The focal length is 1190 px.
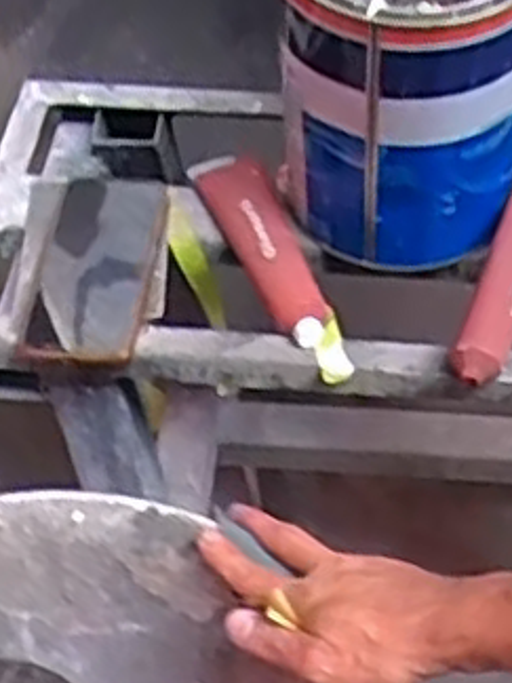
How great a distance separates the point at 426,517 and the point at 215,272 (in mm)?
645

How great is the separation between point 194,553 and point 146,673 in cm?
12.4

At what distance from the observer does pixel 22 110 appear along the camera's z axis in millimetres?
947

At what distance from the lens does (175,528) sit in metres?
0.678

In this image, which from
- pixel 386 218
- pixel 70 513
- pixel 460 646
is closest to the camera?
pixel 460 646

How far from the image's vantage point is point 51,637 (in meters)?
0.739

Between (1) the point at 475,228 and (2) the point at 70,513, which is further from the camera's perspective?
(1) the point at 475,228

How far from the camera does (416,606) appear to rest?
56.8cm

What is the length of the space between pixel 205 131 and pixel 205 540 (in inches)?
16.04

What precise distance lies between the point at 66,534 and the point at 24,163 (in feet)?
1.073

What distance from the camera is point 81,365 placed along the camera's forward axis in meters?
0.794

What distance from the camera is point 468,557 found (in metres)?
1.478

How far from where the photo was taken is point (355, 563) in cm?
60.5

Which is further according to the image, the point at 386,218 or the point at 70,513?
the point at 386,218

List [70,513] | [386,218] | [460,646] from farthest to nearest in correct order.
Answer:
1. [386,218]
2. [70,513]
3. [460,646]

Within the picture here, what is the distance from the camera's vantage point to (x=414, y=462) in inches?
49.13

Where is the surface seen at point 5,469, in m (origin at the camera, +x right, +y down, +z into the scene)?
(-0.308, 0.158, 1.479)

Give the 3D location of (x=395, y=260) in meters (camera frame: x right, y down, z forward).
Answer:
(0.095, -0.055, 0.814)

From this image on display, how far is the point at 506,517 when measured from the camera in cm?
134.7

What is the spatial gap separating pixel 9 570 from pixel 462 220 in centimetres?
37.0

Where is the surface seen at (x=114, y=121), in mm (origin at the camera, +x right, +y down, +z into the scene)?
(-107, -168, 938)

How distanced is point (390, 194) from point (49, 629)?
350mm
